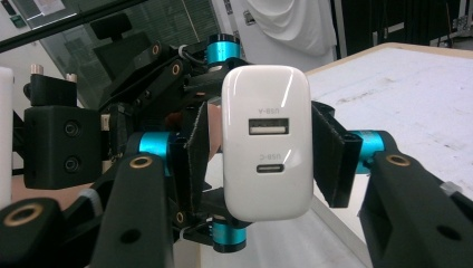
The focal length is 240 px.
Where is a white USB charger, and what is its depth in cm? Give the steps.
Location: (266, 139)
Opposite edges: (265, 64), (269, 220)
Size in the image = sqrt((269 - 265)^2 + (220 - 64)^2) = 156 px
Real size ≈ 6.2 cm
Depth = focal length * real size / size in the image = 240 * 6.2 / 156 = 9.5 cm
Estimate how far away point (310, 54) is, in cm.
181.9
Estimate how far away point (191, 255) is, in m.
0.25
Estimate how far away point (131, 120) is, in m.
0.14
